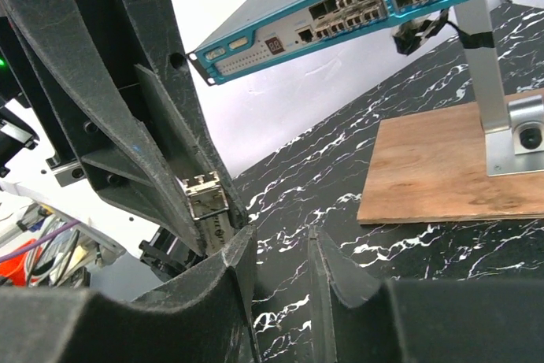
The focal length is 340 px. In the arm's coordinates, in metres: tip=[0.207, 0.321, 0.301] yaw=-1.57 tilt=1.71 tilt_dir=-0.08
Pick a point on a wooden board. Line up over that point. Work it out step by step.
Wooden board: at (429, 184)
Where the gripper would land: below the image
Error right in the image ≈ 0.080 m
Error up in the image ≈ 0.261 m
Image right, in the arm's axes = (cos(yaw), sin(yaw)) = (cos(-1.57), sin(-1.57)) = (0.001, -1.000)
Image up, in the arm's axes = (-sin(yaw), cos(yaw)) = (1.000, 0.001)
Move = error right · image right + error up · image up = 0.080 · (0.001, -1.000) + 0.261 · (1.000, 0.001) = (0.261, -0.080) m
Goal = tip + move = (0.207, 0.321) + (0.261, -0.080) = (0.468, 0.241) m
Length of the move = √(0.261² + (-0.080)²) = 0.273 m
Lined up before moving (within 0.02 m)? 0.273 ≥ 0.02, so no
